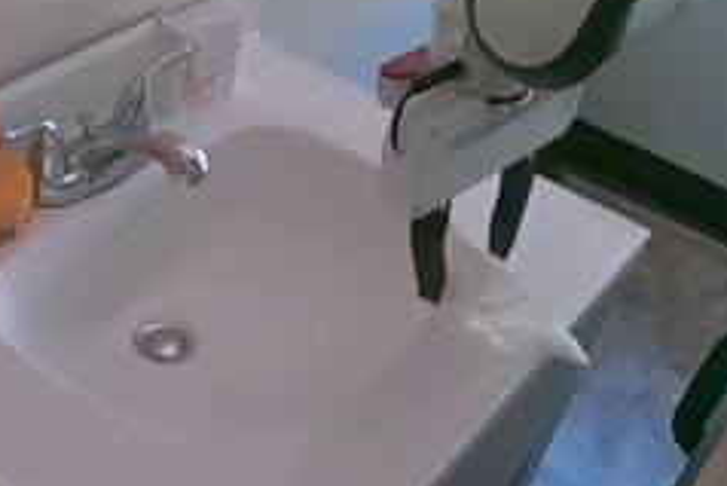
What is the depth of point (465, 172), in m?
0.863
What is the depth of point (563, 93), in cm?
91.2
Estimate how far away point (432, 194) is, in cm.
84.5
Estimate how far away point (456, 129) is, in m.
0.837
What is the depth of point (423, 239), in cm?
90.2
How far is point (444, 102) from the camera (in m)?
0.820
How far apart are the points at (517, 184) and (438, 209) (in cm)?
10.2
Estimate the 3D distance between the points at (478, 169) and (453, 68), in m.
0.084
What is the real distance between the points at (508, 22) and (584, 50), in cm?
4.5
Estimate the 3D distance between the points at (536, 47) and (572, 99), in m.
0.259
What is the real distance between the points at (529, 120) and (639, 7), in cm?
22.3
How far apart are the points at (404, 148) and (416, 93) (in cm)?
3.8
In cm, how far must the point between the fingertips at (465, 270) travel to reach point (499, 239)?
4.1
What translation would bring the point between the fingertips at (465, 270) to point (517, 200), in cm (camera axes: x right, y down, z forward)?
3.8, -5.5, -1.4
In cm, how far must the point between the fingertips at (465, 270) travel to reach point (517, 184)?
7.8
